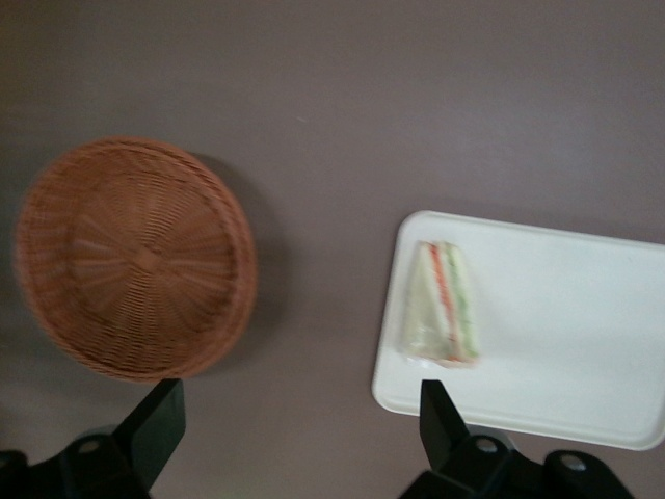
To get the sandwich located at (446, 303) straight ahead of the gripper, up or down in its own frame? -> down
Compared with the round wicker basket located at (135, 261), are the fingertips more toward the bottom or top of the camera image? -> bottom
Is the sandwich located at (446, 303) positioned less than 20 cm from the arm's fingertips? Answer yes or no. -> no
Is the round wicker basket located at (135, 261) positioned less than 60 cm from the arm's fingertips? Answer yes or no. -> yes
